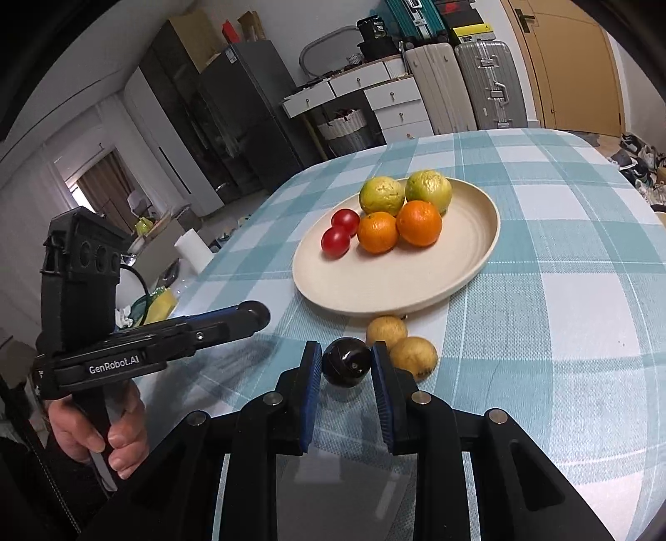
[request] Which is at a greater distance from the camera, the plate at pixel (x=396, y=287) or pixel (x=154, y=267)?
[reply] When the plate at pixel (x=396, y=287) and pixel (x=154, y=267) are compared by camera distance, the farther is pixel (x=154, y=267).
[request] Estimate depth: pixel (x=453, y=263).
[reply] Relative to the camera, pixel (x=453, y=263) sits at a depth of 7.6 inches.
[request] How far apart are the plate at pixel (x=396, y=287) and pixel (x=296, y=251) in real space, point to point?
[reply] The vector from the plate at pixel (x=396, y=287) to pixel (x=296, y=251) has a length of 4.4 inches.
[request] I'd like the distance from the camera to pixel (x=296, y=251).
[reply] The depth of pixel (x=296, y=251) is 10.1 inches.
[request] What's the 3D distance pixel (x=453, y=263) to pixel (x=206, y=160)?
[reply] Pixel (x=453, y=263) and pixel (x=206, y=160) are 113.6 inches apart.
